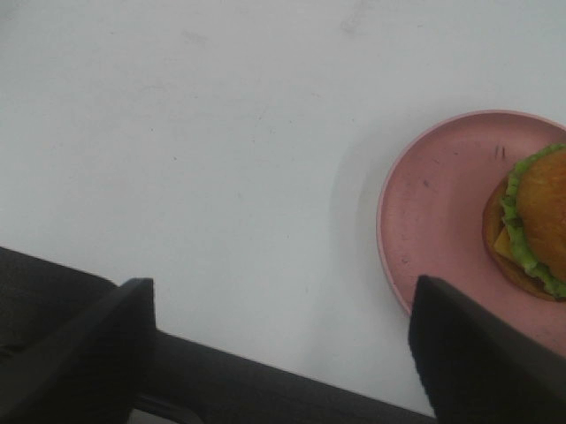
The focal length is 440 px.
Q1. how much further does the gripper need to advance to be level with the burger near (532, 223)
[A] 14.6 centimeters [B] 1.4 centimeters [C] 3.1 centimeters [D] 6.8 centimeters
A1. [A]

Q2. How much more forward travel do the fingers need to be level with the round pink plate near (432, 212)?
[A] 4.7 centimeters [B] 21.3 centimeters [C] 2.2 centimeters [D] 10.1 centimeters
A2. [B]

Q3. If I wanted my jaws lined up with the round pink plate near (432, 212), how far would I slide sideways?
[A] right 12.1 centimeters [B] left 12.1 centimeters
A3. [A]

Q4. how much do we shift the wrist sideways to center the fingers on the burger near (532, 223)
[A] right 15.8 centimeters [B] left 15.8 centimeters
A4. [A]

